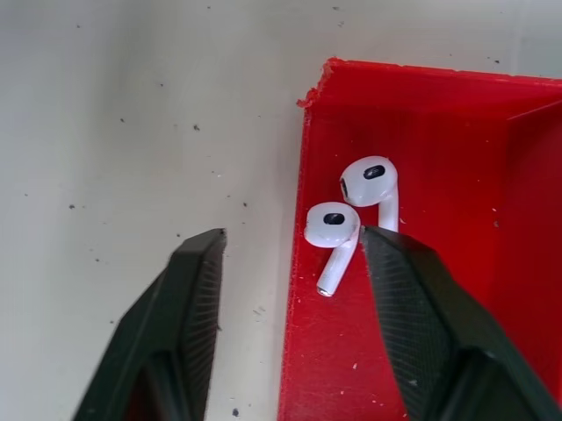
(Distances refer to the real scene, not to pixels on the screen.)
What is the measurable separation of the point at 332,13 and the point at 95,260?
133mm

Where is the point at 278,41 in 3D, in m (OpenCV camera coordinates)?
(0.001, -0.064, 0.130)

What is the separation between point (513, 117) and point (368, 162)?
0.195ft

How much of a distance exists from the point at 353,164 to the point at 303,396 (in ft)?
0.301

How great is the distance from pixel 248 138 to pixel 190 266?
7.0 cm

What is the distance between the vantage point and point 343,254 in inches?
4.88

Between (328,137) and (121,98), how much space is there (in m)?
0.081

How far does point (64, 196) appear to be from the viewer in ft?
0.447

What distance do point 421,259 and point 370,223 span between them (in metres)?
0.056

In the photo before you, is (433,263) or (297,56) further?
(297,56)

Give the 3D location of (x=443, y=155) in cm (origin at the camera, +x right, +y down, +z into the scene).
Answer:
(6.3, -2.0, 12.9)

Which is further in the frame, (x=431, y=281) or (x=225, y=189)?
(x=225, y=189)

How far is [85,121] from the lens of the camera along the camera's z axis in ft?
0.439

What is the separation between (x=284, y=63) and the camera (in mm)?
130

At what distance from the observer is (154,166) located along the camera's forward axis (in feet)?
0.444

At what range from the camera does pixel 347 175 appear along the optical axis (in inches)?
4.65

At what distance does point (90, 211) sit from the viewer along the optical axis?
0.137 meters

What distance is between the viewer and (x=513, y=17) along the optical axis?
132 millimetres

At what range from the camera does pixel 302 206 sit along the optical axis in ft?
0.425

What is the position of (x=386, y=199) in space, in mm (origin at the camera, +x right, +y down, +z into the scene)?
(39, -3, 120)

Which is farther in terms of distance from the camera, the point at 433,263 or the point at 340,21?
the point at 340,21
